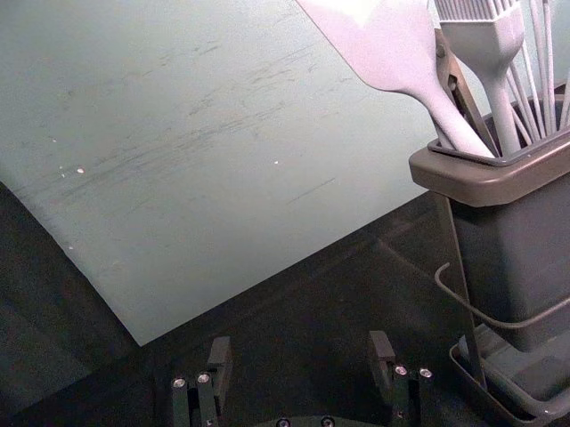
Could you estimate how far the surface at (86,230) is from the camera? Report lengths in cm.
Roughly 63.4 centimetres from the viewpoint.

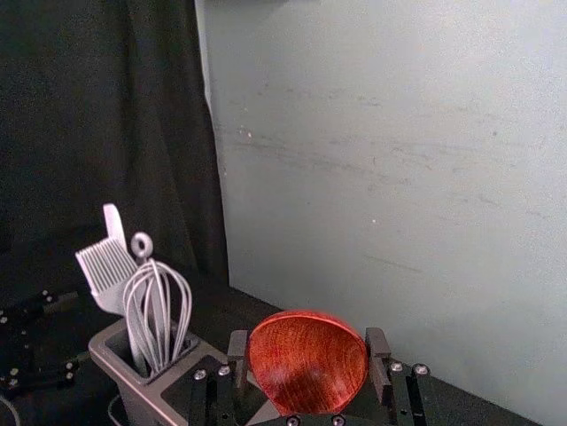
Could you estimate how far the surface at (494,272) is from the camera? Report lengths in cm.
Roughly 64.6 centimetres from the viewpoint.

